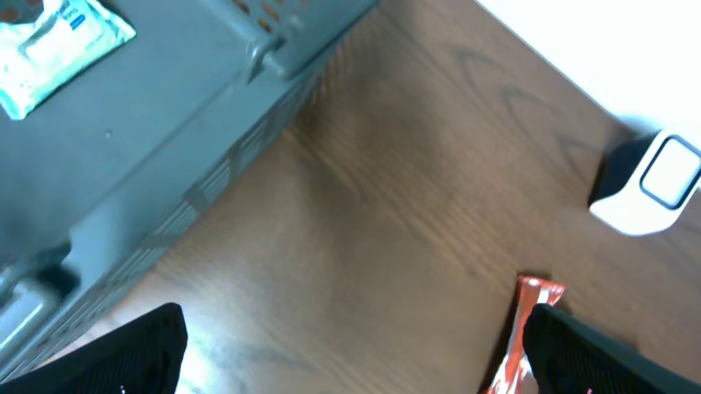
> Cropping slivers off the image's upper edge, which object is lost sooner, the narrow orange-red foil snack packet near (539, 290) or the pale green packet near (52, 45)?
The pale green packet.
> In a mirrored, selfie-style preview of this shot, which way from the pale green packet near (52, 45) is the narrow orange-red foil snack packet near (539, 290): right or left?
Left.
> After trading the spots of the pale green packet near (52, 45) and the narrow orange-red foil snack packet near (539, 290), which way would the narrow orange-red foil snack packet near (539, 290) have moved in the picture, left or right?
Left.
